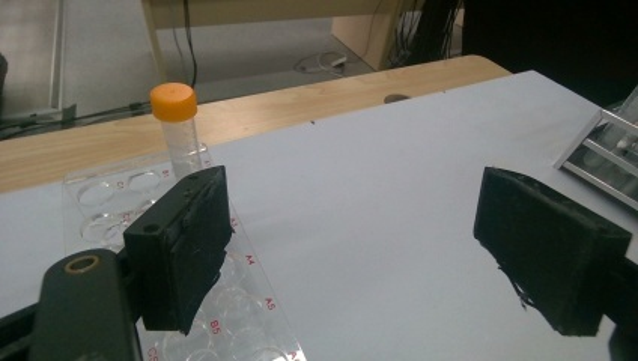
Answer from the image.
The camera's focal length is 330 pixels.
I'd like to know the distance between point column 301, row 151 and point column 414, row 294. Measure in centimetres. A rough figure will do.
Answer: Best guess: 17 centimetres.
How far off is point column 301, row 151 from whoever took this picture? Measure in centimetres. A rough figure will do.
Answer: Maybe 32 centimetres.
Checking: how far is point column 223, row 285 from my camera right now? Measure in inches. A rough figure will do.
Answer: Around 6 inches.
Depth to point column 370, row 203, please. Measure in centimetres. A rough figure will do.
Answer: 28 centimetres from the camera.
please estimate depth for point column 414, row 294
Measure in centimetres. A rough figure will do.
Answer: Roughly 23 centimetres.
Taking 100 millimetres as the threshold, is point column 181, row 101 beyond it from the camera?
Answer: Yes.
